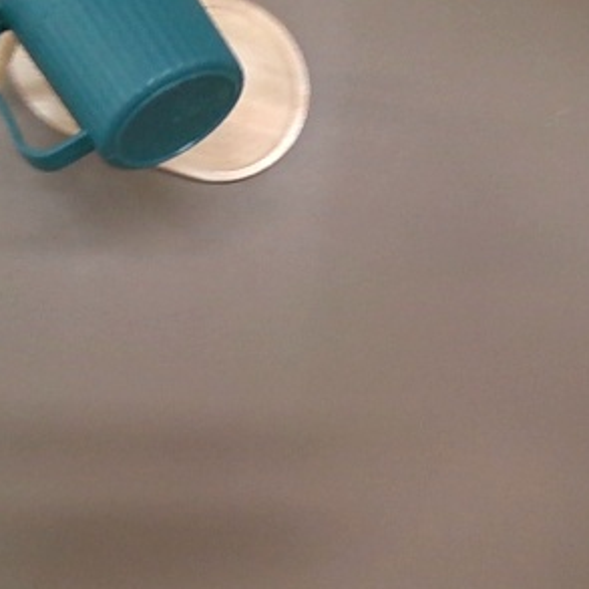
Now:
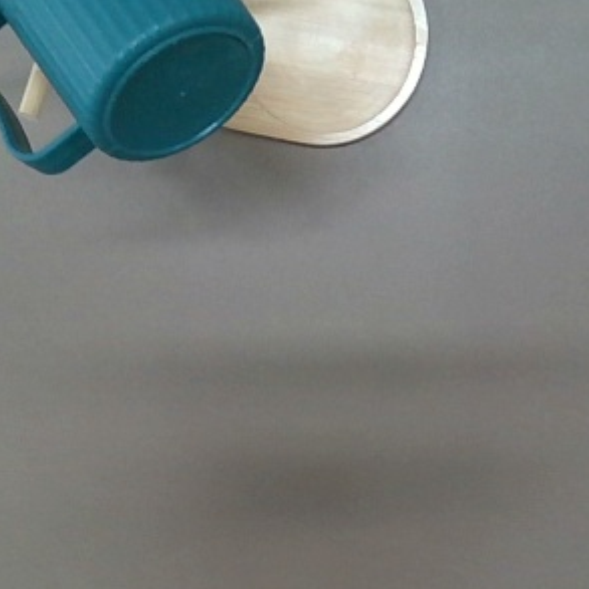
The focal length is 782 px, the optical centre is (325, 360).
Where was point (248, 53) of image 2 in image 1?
[232, 94]
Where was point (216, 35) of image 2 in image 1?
[219, 77]
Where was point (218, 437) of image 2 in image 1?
[84, 442]
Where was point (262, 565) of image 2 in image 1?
[117, 569]
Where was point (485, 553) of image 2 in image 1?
[323, 553]
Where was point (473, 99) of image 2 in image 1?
[338, 158]
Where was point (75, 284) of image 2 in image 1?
out of view
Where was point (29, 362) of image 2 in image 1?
out of view
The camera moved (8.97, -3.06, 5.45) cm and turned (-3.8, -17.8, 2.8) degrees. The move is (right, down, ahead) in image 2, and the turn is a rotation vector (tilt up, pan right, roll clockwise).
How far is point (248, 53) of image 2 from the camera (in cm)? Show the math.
Match in image 1: (232, 94)
Lens distortion: small
Without the rotation = (232, 94) rotated by (3.8, 17.8, -2.8) degrees = (463, 31)
Disparity in x = 463 - 248 = 215 px
Pixels from centre = 463 - 325 = 138 px
Depth = (focal length * move right - pixels from centre * move ahead) / disparity = (782 * 8.97 - 138 * 5.45) / 215 = (7014.54 - 752.1) / 215 = 6262.44 / 215 = 29.1 cm
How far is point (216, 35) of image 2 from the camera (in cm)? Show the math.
Match in image 1: (219, 77)
Lens distortion: small
Without the rotation = (219, 77) rotated by (3.8, 17.8, -2.8) degrees = (449, 15)
Disparity in x = 449 - 216 = 233 px
Pixels from centre = 449 - 325 = 124 px
Depth = (focal length * move right - pixels from centre * move ahead) / disparity = (782 * 8.97 - 124 * 5.45) / 233 = (7014.54 - 675.8) / 233 = 6338.74 / 233 = 27.2 cm
